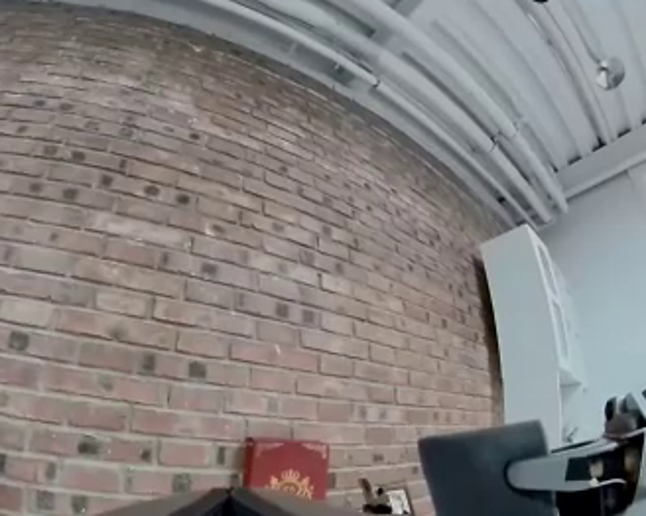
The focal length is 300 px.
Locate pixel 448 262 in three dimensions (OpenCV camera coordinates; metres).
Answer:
(0.583, 0.007, 1.442)

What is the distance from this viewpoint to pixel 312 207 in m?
0.99

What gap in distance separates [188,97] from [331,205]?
23.50 inches

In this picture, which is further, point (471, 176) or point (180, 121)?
point (471, 176)

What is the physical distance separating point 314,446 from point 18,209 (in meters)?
0.84

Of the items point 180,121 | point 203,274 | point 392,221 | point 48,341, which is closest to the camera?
point 48,341

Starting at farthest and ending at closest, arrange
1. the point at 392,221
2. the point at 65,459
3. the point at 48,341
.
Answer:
the point at 392,221, the point at 48,341, the point at 65,459

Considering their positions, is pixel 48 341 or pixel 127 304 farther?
pixel 127 304

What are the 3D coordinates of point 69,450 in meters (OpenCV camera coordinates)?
(-0.431, 0.319, 0.313)

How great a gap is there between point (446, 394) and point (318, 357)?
616 millimetres

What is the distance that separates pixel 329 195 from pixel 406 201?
0.49m

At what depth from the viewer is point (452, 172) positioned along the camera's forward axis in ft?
6.89

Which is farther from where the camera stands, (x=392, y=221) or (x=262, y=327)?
(x=392, y=221)

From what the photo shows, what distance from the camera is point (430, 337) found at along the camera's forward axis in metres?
1.11

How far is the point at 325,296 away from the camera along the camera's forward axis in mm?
856

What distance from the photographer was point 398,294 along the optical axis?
1.08 meters

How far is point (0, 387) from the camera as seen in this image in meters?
0.28

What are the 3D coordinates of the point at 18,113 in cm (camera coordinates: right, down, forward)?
(-75.3, -47.2, 53.8)

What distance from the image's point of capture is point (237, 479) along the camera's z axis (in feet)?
1.57

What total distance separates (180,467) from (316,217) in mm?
802

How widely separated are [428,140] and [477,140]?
294 mm

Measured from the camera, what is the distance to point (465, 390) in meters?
1.15

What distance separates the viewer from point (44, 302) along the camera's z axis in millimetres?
404
